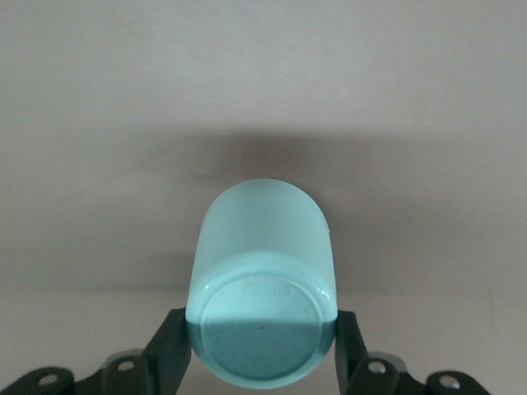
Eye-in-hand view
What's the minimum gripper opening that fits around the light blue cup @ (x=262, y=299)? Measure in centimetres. Around 5 cm
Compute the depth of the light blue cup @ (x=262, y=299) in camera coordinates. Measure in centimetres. Around 14 cm
